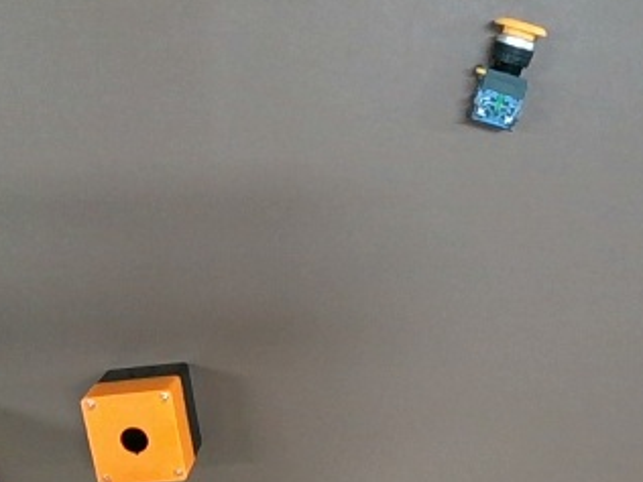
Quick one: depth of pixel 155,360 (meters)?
0.666 meters
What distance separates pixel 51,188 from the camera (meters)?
0.641 meters
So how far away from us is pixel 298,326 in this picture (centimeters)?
65.3 centimeters
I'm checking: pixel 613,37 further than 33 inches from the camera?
no
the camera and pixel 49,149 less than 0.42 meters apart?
no
